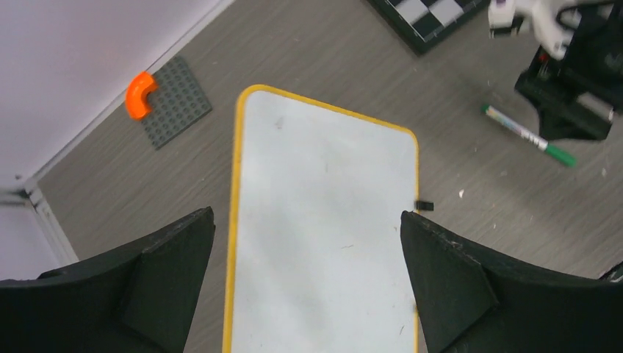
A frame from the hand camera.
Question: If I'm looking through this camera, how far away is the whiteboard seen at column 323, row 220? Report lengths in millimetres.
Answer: ~338mm

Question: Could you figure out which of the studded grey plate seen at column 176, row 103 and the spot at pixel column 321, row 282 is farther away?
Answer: the studded grey plate seen at column 176, row 103

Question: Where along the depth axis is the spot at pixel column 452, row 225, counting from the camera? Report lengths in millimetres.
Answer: ~458mm

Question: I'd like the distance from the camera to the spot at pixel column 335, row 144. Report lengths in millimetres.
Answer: ~356mm

